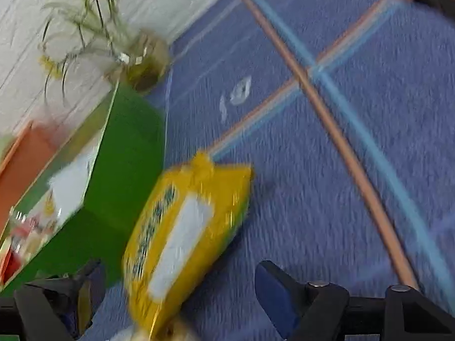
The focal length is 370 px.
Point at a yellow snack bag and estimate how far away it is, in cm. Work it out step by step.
Location: (195, 207)
Edges: (129, 309), (222, 165)
Size in the image = √((222 − 129)² + (309 − 165)²) = 171 px
Real size ≈ 9.5 cm
Distance from the camera = focal length × real size ÷ size in the image = 370 × 9.5 ÷ 171 = 20.6 cm
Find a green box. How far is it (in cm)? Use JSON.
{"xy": [126, 166], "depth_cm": 29.2}
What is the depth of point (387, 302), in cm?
7.6
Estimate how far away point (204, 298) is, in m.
0.20
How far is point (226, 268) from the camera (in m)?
0.20
